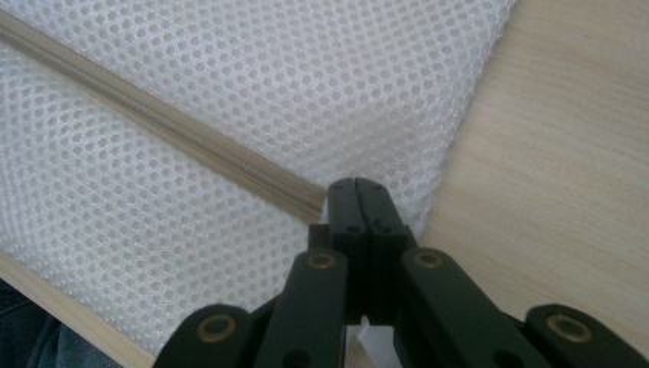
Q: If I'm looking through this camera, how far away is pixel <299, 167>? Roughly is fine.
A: 0.12 m
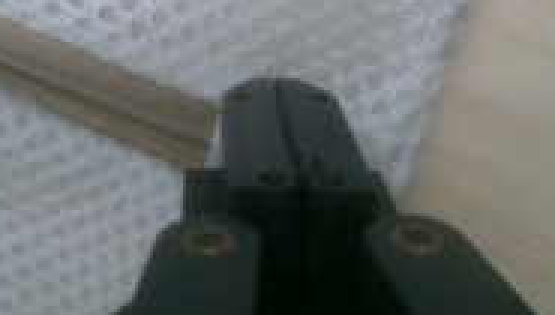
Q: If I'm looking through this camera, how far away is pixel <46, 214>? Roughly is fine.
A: 0.11 m
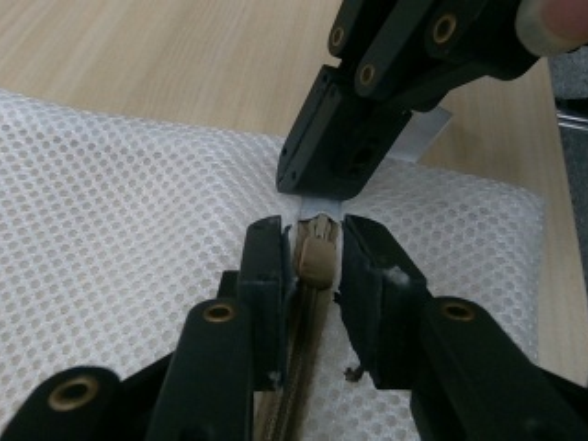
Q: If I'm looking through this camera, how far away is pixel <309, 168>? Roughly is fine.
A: 0.11 m
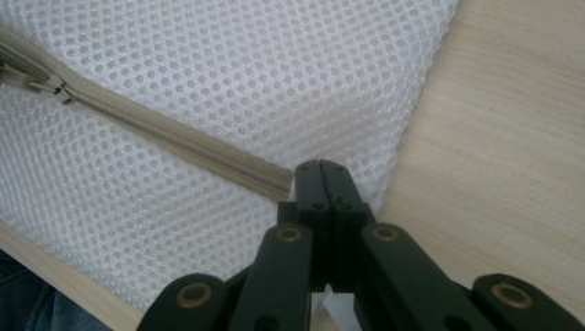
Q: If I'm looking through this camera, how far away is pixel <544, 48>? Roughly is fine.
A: 0.10 m
